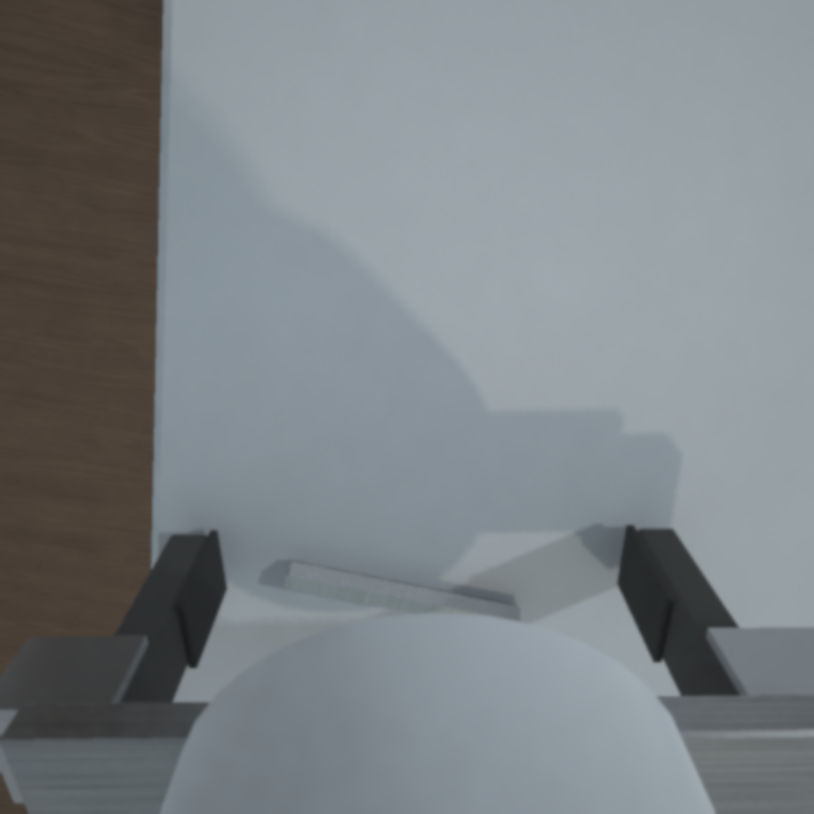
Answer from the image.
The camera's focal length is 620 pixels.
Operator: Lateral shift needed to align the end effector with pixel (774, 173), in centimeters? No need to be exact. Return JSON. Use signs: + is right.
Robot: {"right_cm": 6}
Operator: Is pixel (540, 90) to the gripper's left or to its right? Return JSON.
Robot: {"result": "right"}
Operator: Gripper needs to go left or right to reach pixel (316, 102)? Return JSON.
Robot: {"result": "left"}
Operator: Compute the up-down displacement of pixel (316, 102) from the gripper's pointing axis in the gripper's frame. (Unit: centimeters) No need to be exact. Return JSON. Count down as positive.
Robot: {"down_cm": -8}
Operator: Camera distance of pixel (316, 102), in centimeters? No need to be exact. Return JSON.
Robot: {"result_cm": 10}
